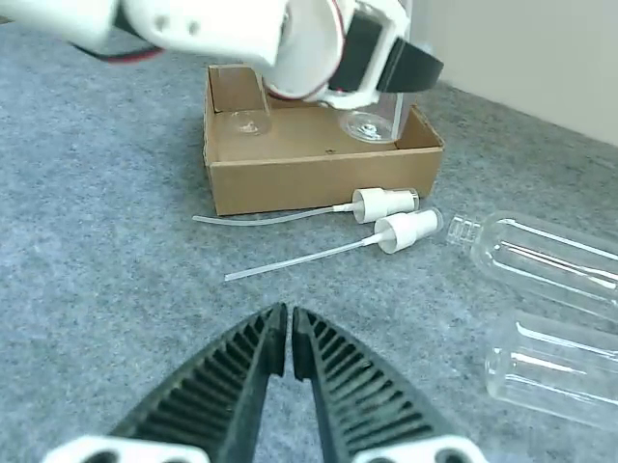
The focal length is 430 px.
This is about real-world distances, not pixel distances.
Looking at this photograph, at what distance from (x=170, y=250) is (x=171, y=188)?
6.3 cm

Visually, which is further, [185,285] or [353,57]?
[185,285]

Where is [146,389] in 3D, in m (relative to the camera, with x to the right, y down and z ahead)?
(-0.081, 0.073, 0.202)

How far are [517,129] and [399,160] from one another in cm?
17.8

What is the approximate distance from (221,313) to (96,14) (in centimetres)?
15.7

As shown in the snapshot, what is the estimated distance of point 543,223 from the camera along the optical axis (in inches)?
11.94

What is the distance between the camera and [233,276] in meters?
0.254

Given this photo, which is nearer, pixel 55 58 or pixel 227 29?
pixel 227 29

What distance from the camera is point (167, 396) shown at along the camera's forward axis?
0.289 ft

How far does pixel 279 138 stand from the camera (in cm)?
36.6

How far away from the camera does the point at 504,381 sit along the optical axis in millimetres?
213

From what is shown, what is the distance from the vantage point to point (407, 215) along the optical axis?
0.276 m

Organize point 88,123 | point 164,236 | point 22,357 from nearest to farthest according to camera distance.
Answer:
1. point 22,357
2. point 164,236
3. point 88,123

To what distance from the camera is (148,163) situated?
33.3 centimetres

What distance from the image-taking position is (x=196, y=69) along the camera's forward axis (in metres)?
0.460

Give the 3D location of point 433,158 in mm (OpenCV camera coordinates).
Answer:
(74, -48, 287)

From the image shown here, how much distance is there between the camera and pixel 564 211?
0.314 meters

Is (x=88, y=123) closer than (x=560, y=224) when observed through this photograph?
No

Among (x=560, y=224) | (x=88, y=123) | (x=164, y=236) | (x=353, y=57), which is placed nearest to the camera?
(x=353, y=57)

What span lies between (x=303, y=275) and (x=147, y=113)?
23.5 cm

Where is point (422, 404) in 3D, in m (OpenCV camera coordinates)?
(0.021, 0.035, 0.088)

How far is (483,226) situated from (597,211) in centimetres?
9.1

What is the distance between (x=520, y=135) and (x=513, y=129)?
0.034ft
